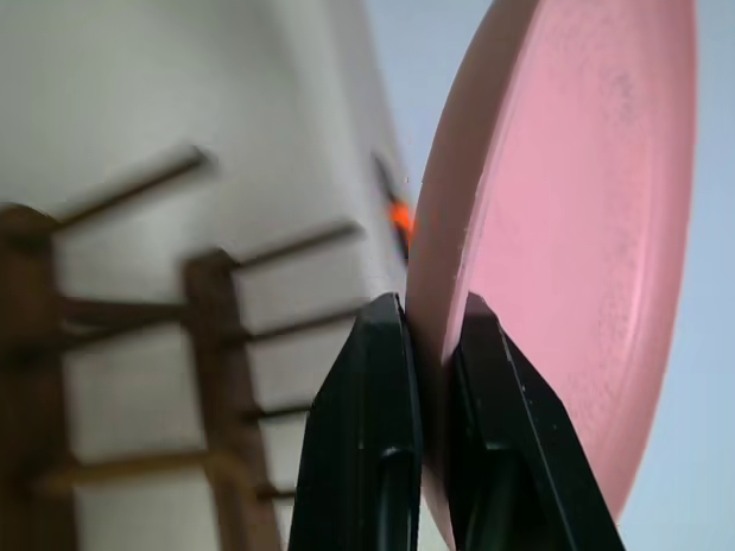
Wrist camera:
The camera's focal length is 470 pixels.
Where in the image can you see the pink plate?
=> (571, 207)
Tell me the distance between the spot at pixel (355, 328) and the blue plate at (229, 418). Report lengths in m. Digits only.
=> No blue plate in view
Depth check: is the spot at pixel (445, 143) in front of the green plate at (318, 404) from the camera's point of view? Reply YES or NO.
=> Can't see any green plate
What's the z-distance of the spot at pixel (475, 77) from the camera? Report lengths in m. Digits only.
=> 0.076
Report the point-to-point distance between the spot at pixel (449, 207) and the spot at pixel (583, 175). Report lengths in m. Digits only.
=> 0.115
